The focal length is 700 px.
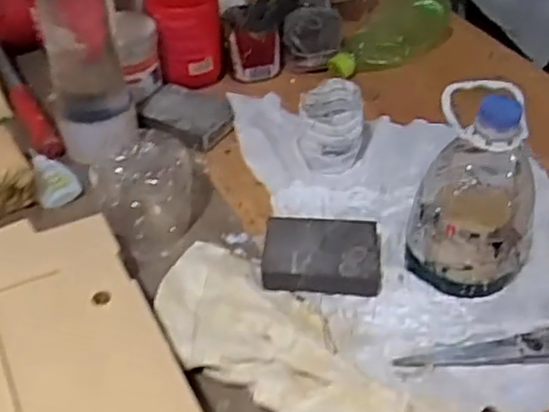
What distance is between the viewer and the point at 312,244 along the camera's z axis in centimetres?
60.2

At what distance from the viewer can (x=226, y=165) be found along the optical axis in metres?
0.725

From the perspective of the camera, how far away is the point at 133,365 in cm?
48.9

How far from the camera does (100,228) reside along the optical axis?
0.604 metres

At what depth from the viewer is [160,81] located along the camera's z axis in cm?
80.6

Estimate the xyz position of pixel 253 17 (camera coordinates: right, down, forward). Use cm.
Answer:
(-2.5, -22.8, 84.5)

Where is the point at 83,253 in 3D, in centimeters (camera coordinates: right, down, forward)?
(-15.7, 3.9, 57.8)

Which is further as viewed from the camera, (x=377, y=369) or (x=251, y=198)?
(x=251, y=198)

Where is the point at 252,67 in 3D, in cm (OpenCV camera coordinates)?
(-2.6, -16.7, 84.2)

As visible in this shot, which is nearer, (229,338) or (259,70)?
(229,338)

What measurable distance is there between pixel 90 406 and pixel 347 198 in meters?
0.329

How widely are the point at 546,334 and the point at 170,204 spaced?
349 mm

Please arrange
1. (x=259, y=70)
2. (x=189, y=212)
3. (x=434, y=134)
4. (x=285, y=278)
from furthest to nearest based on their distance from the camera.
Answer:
(x=259, y=70) > (x=434, y=134) > (x=189, y=212) > (x=285, y=278)

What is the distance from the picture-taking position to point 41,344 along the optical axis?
50.7cm

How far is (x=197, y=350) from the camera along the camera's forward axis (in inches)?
20.70

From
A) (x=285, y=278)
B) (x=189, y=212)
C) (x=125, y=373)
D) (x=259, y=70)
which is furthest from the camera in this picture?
(x=259, y=70)

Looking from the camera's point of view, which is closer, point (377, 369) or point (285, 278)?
point (377, 369)

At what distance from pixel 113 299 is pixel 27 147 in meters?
0.290

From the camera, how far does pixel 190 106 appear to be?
2.475ft

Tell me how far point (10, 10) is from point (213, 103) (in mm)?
334

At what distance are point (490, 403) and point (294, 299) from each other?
0.560 ft

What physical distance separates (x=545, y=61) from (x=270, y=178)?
0.776 m

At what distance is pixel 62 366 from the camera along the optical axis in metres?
0.492
